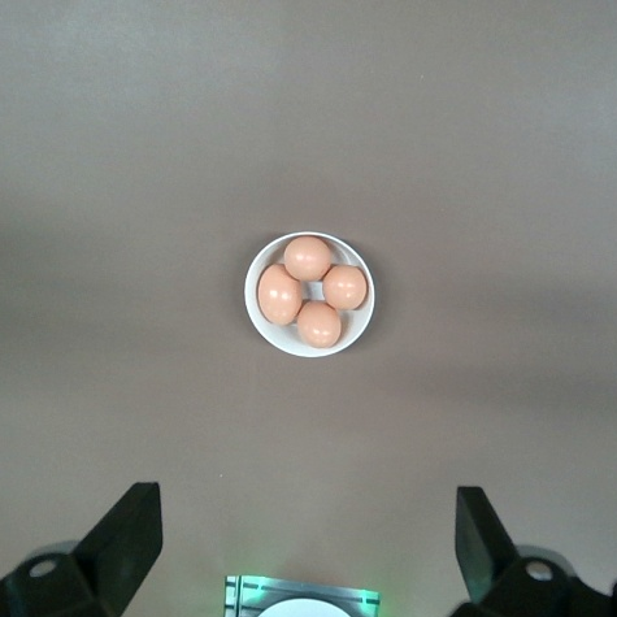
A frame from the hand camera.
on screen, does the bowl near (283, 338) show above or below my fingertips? above
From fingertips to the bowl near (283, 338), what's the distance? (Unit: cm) 33.1 centimeters
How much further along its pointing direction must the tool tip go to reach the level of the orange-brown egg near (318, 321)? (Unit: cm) 30.9 centimeters
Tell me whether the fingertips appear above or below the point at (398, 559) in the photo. above
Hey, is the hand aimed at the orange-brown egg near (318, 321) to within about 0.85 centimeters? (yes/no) no
